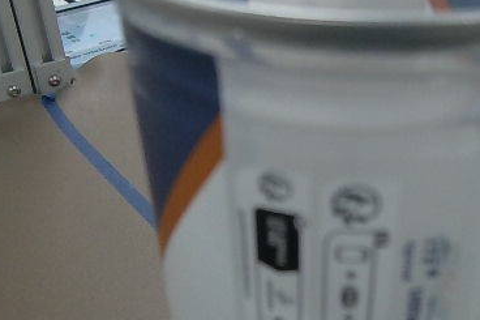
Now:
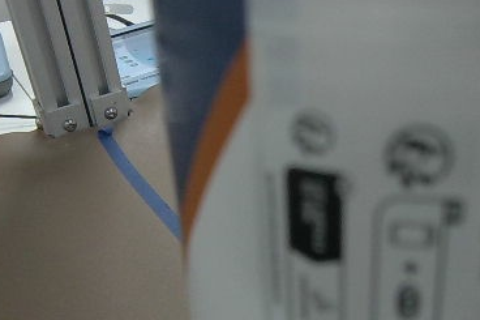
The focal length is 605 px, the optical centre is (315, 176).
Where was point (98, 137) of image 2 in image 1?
[42, 103]
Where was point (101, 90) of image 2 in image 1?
[44, 59]
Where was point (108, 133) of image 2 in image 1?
[52, 99]
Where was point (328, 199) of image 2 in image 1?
moved
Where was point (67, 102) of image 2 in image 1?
[11, 69]
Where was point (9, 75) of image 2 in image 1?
out of view
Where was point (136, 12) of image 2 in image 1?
out of view
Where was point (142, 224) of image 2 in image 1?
[86, 181]
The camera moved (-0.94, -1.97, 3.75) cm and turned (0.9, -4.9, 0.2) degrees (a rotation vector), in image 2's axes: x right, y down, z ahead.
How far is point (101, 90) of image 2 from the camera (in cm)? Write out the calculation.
In image 1: (44, 59)
Lens distortion: small
Without the rotation = (44, 59) rotated by (-0.9, 4.9, -0.2) degrees = (104, 73)
Parallax in y = 73 - 90 = -17 px
Pixels from centre = 73 - 176 = -103 px
Depth = (focal length × move down - pixels from centre × move ahead) / parallax = (605 × (-1.97) - (-103) × 3.75) / (-17) = (-1191.85 - (-386.25)) / (-17) = -805.6 / (-17) = 47.4 cm
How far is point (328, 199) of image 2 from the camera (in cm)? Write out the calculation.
In image 1: it moved, so can't triangulate
Estimated depth ≈ 8.1 cm
